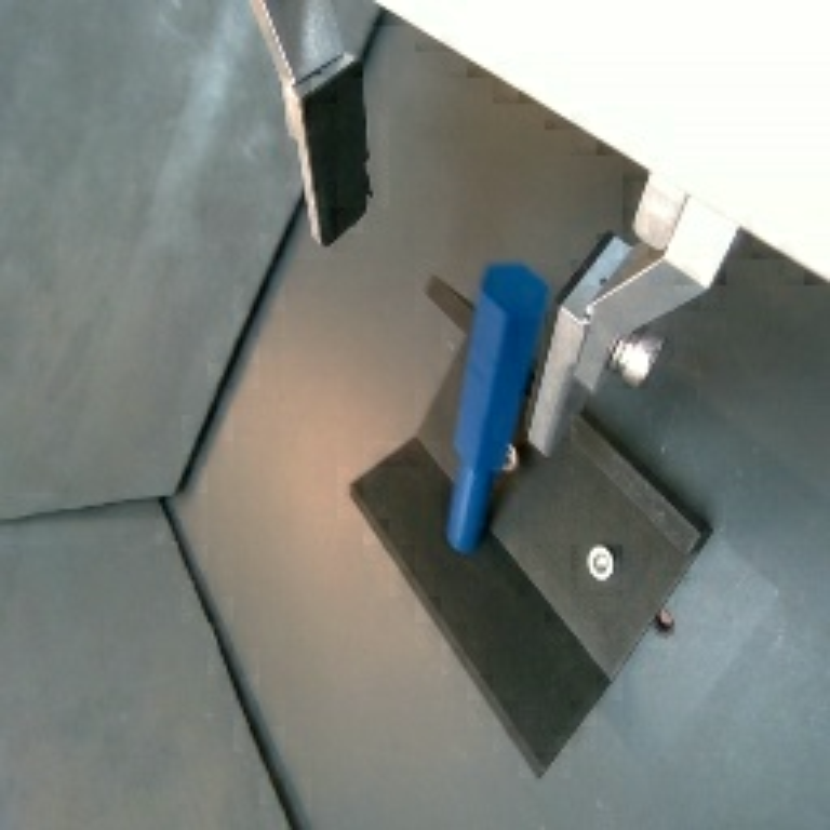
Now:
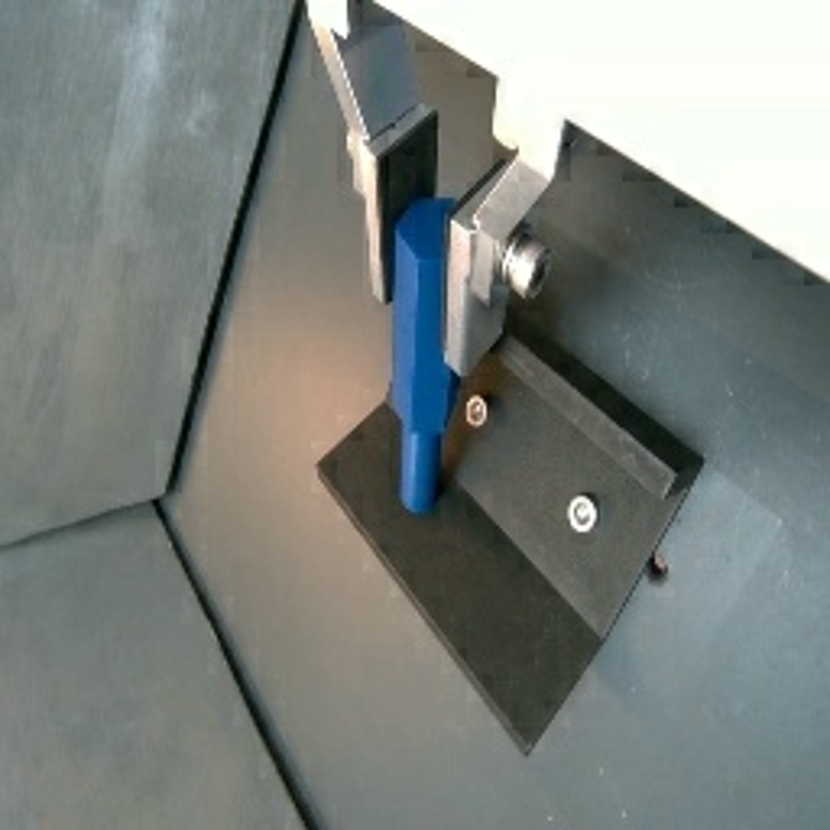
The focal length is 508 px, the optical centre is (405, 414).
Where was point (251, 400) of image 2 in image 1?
[276, 415]
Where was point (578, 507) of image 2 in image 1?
[598, 557]
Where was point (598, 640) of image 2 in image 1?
[607, 680]
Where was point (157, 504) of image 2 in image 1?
[163, 501]
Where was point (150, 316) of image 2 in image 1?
[184, 319]
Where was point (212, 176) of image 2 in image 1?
[261, 200]
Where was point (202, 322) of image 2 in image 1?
[234, 332]
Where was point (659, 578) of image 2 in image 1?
[665, 631]
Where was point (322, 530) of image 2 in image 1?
[339, 548]
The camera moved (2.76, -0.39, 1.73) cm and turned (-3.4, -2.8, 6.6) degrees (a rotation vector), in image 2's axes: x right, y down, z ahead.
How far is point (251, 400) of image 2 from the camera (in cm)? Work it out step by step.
In image 1: (276, 415)
Lens distortion: small
With the camera's turn undone = (276, 415) rotated by (3.4, 2.8, -6.6) degrees = (301, 398)
Parallax in x = 301 - 251 = 50 px
Pixels from centre = 301 - 405 = -104 px
Depth = (focal length · move right - pixels from centre · move ahead) / parallax = (508 · 2.76 - (-104) · 1.73) / 50 = (1402.08 - (-179.92)) / 50 = 1582 / 50 = 31.6 cm
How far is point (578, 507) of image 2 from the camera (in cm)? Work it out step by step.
In image 1: (598, 557)
Lens distortion: small, but non-square pixels can throw off triangulation
Depth ≈ 17.8 cm
